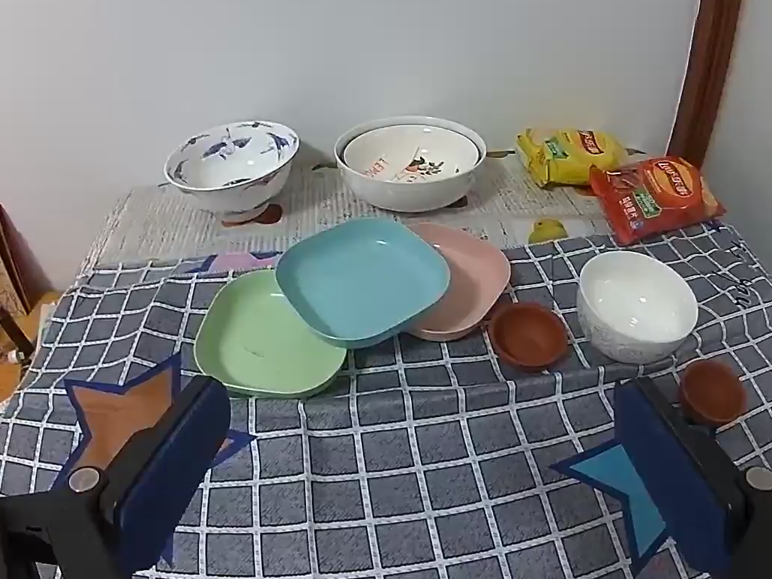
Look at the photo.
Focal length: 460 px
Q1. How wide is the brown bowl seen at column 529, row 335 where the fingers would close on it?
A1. around 73 mm

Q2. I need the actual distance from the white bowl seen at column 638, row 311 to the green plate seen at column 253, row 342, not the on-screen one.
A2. around 378 mm

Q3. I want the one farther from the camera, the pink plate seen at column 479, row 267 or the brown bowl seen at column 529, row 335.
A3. the pink plate

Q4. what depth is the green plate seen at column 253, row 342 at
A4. around 411 mm

